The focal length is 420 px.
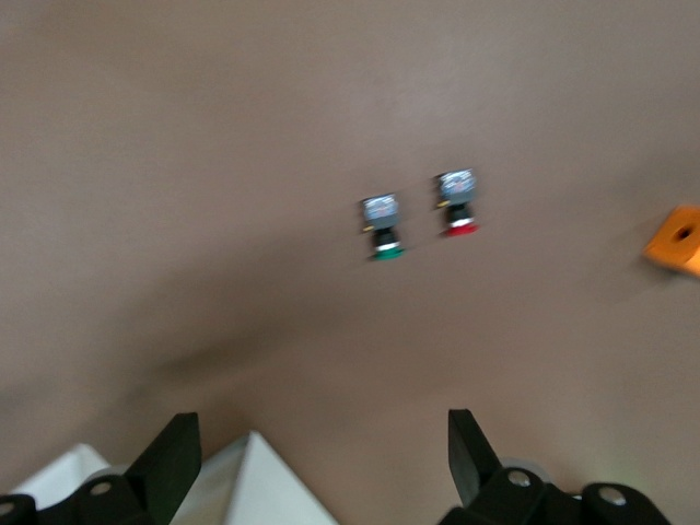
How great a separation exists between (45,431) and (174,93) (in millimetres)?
489

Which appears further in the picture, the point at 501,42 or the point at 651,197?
the point at 651,197

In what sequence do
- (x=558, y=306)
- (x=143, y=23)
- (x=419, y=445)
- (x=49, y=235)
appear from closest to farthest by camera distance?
(x=143, y=23) → (x=49, y=235) → (x=558, y=306) → (x=419, y=445)

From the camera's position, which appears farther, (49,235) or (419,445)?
(419,445)

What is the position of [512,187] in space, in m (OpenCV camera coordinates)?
(0.204, -0.098, 0.539)

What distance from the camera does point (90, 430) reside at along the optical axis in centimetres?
58.1

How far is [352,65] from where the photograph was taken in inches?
19.56

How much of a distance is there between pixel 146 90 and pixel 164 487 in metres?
0.49

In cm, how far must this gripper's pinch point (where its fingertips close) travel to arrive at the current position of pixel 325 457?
49.9

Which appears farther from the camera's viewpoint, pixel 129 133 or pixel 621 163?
pixel 621 163

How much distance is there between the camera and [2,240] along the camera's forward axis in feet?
1.71

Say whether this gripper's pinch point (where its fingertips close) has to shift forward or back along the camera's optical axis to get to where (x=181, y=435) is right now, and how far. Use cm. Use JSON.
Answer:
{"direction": "back", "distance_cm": 3.1}

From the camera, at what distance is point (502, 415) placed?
61.1 cm

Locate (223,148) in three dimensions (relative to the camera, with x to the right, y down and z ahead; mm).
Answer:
(-156, -141, 512)

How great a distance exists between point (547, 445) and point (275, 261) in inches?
19.06

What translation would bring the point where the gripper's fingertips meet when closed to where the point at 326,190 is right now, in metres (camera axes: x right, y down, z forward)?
(-0.022, -0.151, 0.366)

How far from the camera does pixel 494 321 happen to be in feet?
1.90

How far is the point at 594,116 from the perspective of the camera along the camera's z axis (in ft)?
1.72

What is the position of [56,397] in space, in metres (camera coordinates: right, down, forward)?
(-0.402, 0.181, 0.569)

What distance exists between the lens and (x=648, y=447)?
2.088ft

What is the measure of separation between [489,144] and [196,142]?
359 millimetres

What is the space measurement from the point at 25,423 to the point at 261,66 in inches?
22.47

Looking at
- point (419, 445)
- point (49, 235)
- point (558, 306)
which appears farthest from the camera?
point (419, 445)

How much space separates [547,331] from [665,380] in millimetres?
202

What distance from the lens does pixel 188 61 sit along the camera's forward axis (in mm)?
488

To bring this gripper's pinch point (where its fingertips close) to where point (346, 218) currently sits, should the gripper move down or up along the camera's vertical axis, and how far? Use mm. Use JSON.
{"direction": "up", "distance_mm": 118}

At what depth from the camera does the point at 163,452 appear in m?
0.13
